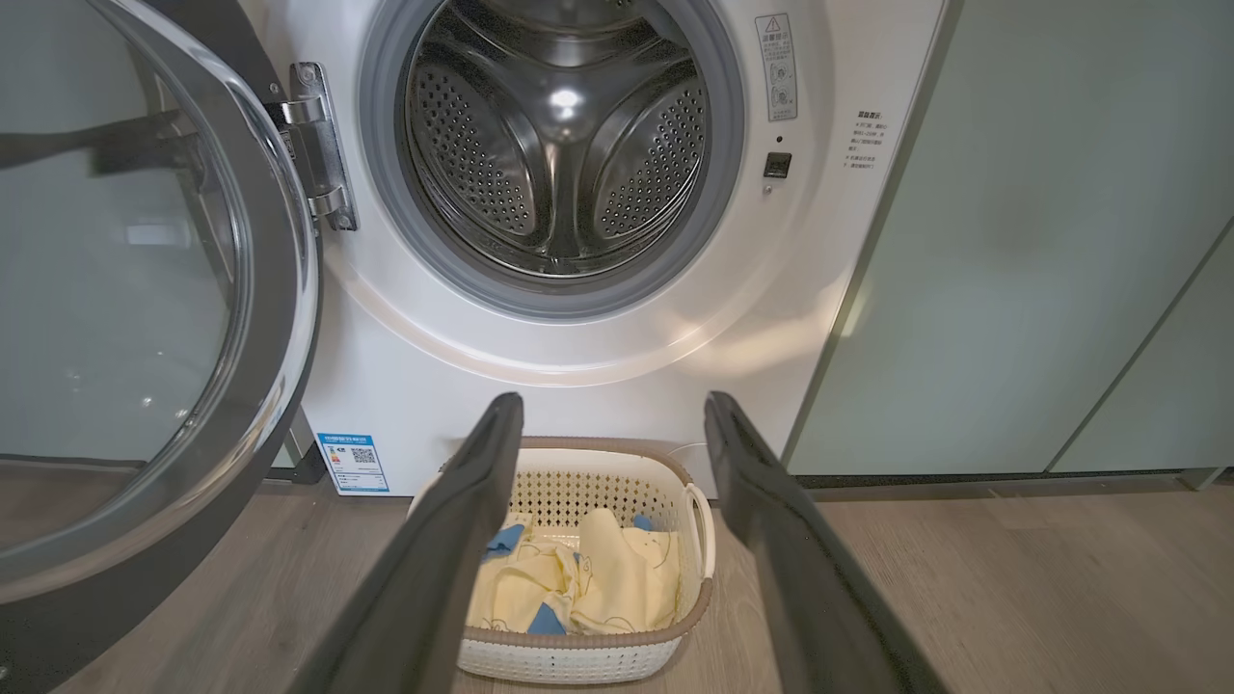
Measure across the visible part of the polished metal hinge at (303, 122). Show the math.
True span ≈ 12.0 cm
Opposite edges: (290, 66), (326, 218)
Span in the image = √((326 - 290)² + (218 - 66)²) = 156 px
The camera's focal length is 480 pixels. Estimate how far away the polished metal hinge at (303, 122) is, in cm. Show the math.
Depth = focal length × true span / span in the image = 480 × 12.0 / 156 = 36.9 cm
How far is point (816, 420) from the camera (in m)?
0.591
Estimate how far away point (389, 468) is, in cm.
61.4
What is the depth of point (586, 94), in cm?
40.7
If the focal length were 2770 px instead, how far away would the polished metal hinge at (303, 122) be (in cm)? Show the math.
Depth = focal length × true span / span in the image = 2770 × 12.0 / 156 = 213.1 cm
